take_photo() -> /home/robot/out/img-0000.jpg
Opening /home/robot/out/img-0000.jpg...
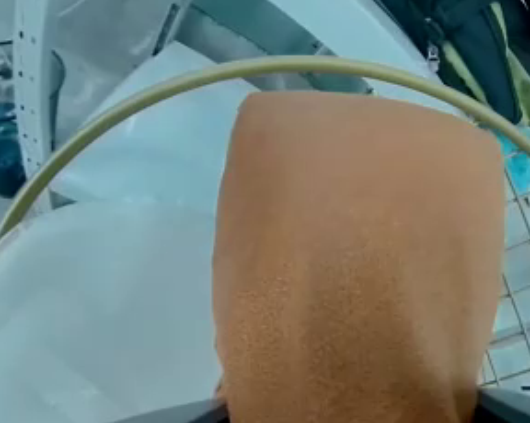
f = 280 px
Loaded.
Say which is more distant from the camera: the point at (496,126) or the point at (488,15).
point at (488,15)

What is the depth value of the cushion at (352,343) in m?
0.079

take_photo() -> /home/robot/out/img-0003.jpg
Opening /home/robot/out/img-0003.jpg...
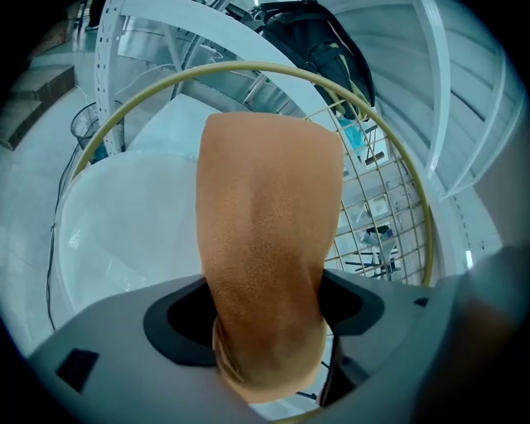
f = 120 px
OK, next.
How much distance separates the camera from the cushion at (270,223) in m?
0.085

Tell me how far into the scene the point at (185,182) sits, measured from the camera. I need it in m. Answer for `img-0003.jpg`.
0.139

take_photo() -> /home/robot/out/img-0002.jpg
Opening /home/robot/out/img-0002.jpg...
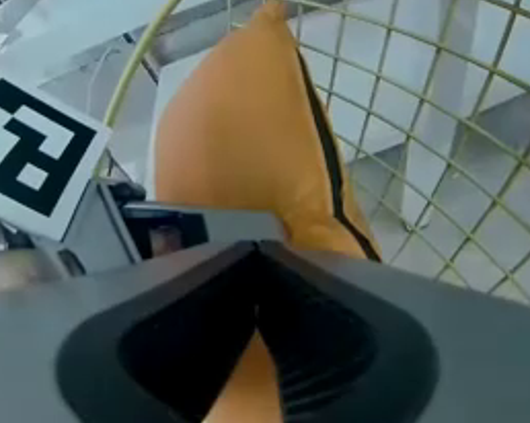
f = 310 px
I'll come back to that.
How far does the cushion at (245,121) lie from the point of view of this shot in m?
0.205

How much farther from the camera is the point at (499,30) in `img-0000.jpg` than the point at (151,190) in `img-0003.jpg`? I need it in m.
0.151

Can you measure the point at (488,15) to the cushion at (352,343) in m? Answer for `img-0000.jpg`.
0.446

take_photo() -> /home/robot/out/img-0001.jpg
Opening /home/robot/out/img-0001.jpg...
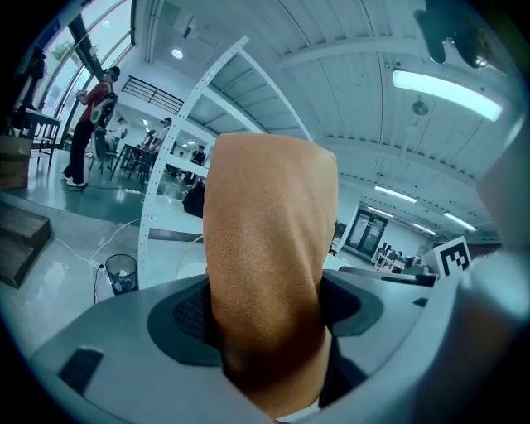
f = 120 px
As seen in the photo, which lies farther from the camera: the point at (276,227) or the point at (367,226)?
point at (367,226)

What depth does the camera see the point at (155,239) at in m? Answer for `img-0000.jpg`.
0.214

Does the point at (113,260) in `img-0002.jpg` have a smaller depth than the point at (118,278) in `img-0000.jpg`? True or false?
True.

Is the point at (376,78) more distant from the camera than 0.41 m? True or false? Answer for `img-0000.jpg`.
False.

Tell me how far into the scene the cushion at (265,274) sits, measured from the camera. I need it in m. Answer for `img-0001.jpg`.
0.067

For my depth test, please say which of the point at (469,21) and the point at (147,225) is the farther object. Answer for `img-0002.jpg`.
point at (469,21)

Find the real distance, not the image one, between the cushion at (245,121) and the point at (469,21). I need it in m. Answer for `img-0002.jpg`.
0.260

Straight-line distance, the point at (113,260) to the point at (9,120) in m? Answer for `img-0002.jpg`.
0.067

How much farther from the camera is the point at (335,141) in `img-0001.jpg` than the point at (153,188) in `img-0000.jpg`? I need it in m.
1.589

